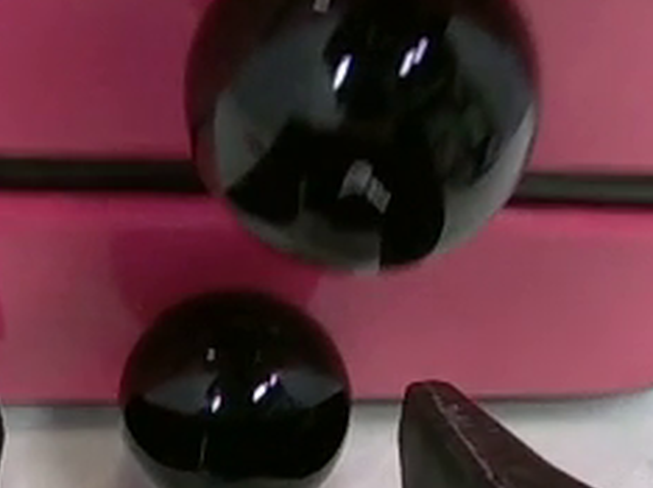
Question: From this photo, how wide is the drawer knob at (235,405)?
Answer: About 28 millimeters, judging by the image.

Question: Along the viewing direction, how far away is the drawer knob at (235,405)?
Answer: I'd say 130 millimeters.

